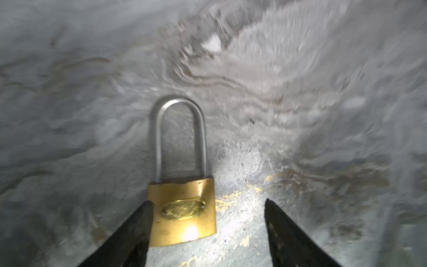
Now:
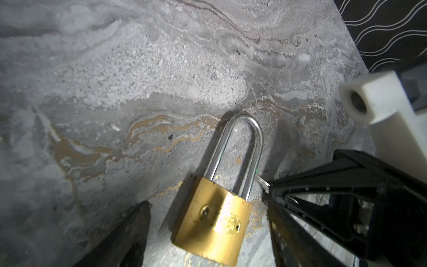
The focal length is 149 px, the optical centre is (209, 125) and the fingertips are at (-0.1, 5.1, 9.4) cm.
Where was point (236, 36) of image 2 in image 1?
[250, 103]
